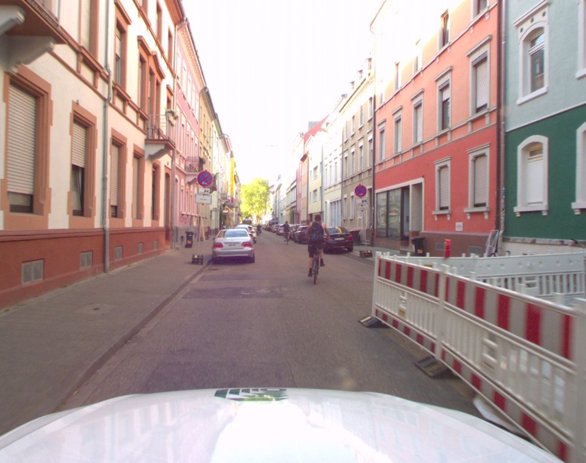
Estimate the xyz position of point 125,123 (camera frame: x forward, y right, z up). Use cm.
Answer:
(1323, -534, 336)

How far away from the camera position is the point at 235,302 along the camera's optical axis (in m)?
8.55

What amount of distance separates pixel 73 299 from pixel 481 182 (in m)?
13.9

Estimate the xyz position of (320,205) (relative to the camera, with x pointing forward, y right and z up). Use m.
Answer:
(50.07, 2.63, 2.90)

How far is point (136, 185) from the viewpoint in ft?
50.9

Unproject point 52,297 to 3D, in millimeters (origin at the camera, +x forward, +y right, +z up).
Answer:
(7655, -4447, -1191)

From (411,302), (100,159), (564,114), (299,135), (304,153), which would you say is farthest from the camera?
(299,135)

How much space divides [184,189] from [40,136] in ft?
57.6

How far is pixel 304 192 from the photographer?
64835 millimetres

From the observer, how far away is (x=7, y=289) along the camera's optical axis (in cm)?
661

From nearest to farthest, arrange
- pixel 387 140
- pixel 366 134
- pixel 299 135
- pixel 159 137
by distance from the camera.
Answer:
pixel 159 137 → pixel 387 140 → pixel 366 134 → pixel 299 135

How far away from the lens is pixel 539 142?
43.4 feet

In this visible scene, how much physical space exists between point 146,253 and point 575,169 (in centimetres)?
1341

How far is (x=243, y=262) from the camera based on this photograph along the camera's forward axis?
58.1 feet

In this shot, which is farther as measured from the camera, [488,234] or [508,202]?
[488,234]

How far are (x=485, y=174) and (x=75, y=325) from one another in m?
14.3

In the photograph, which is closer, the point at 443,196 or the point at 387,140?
the point at 443,196

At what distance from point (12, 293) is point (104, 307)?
148 centimetres

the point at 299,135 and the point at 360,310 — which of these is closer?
the point at 360,310

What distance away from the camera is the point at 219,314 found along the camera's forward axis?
24.4 ft

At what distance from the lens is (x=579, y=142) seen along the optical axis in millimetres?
11473

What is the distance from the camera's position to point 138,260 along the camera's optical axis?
14.7 metres

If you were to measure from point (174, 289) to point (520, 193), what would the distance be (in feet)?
34.4
